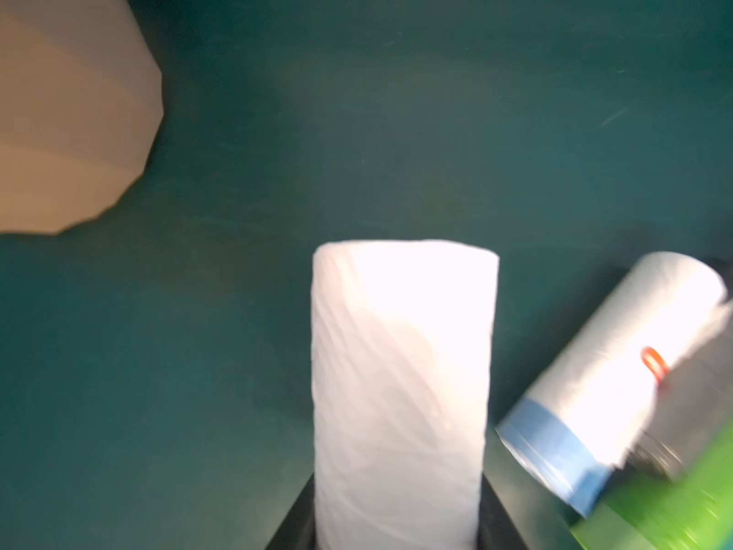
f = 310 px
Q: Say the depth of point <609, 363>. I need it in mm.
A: I'd say 157mm.
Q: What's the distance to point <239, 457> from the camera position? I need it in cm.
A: The depth is 19.0cm.
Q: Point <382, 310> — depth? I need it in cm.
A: Somewhere near 6.1cm.
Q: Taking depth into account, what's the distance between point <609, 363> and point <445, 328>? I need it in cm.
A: Just about 15.5cm.
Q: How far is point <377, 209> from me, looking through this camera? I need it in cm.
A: 20.7cm or so.
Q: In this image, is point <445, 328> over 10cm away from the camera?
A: no
